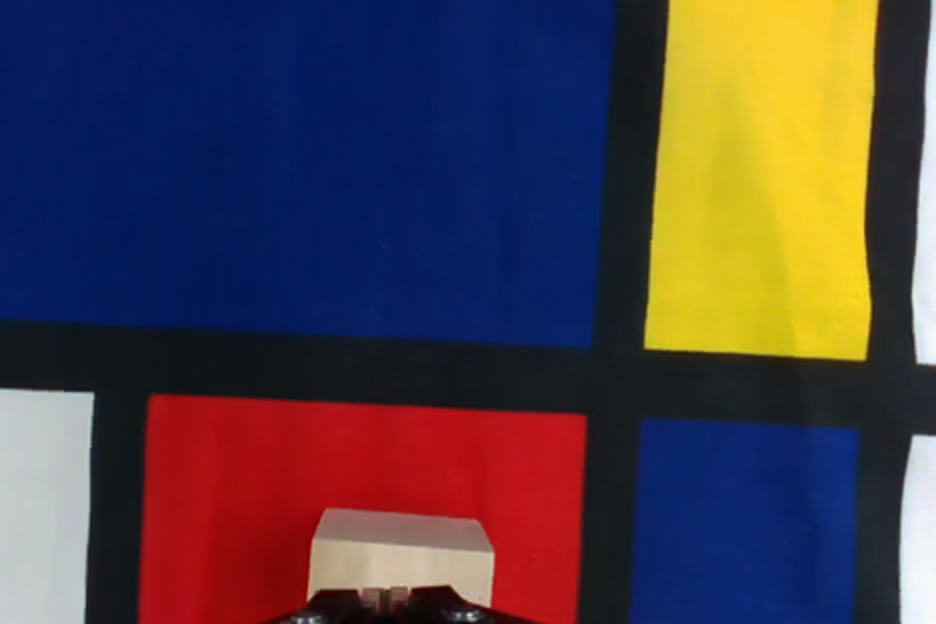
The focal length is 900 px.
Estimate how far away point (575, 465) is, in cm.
35.7
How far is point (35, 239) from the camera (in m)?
0.35
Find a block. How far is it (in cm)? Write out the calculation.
Pixel: (377, 549)
Edge pixels: (310, 552), (492, 560)
Size in pixels = sqrt((492 - 310)^2 + (560 - 552)^2) = 182 px
Real size ≈ 6.0 cm
Depth = focal length * real size / size in pixels = 900 * 6.0 / 182 = 29.7 cm
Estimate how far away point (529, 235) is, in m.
0.35
